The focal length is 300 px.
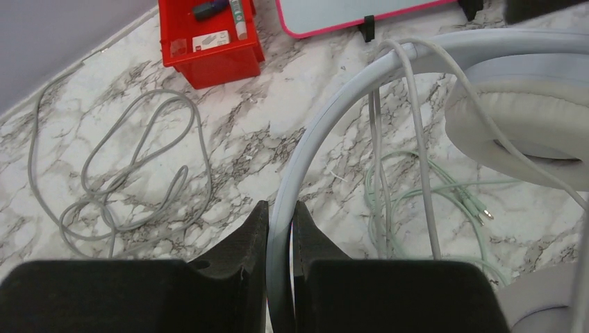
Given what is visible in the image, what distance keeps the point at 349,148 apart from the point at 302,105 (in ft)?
0.295

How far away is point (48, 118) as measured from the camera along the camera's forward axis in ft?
1.502

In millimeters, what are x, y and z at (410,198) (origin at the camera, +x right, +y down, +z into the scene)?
(141, 36, 374)

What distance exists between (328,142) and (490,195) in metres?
0.210

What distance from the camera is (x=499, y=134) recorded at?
0.407 ft

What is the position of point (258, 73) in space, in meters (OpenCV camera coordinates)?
(-0.056, -0.140, 0.437)

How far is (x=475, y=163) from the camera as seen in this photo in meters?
0.377

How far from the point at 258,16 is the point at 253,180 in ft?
0.874

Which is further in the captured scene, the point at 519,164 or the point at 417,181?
the point at 417,181

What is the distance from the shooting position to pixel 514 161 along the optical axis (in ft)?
0.450

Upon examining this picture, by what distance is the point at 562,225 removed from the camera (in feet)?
1.143

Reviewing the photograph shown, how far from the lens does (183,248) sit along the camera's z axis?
38.3 centimetres

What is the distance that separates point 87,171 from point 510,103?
1.618ft

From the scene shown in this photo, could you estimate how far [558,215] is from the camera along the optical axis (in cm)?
35.1

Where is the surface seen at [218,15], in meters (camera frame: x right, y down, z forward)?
(-0.125, -0.244, 0.472)

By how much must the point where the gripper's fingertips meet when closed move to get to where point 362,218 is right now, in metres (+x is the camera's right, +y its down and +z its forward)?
(0.088, 0.042, 0.223)

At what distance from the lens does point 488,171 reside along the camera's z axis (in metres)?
0.372

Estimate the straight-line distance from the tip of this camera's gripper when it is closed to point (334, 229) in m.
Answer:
0.235

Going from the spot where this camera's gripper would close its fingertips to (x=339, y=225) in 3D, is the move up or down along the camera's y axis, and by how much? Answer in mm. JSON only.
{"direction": "down", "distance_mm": 50}

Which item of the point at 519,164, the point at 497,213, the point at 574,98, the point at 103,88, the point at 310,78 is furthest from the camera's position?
the point at 103,88

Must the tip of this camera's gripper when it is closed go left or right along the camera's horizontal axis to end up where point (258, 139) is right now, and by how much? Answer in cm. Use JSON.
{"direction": "left", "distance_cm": 4.7}

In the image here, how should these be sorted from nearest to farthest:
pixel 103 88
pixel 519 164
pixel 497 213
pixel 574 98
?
pixel 574 98, pixel 519 164, pixel 497 213, pixel 103 88

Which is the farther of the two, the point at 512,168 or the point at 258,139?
the point at 258,139

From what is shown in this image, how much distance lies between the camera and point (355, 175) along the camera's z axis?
387 mm

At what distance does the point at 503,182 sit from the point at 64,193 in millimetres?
584

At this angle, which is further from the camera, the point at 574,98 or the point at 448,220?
the point at 448,220

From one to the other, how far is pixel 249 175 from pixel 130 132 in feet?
0.638
